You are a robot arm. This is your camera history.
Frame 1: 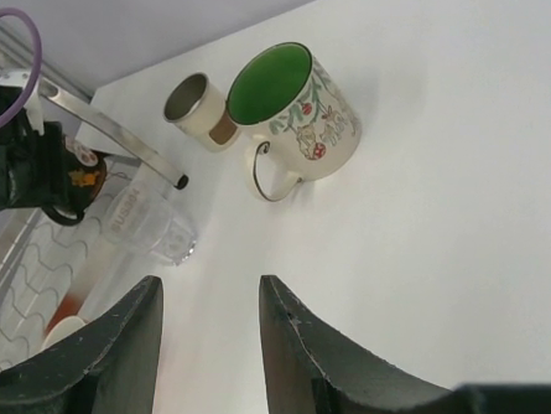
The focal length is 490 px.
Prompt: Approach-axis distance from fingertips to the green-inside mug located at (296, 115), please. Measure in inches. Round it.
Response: About 11in along the axis.

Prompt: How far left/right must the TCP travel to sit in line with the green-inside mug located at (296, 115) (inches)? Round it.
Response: I'd say 3in to the right.

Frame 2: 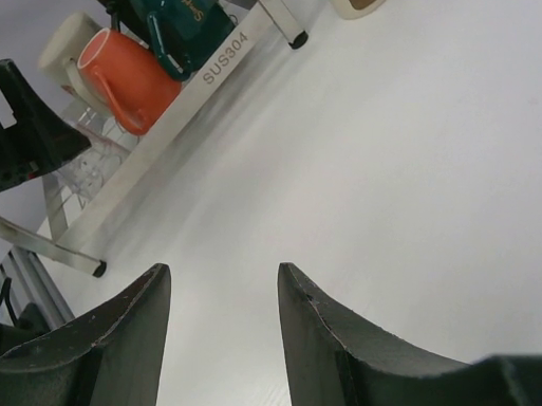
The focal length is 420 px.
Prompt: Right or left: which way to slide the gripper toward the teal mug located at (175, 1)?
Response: Left.

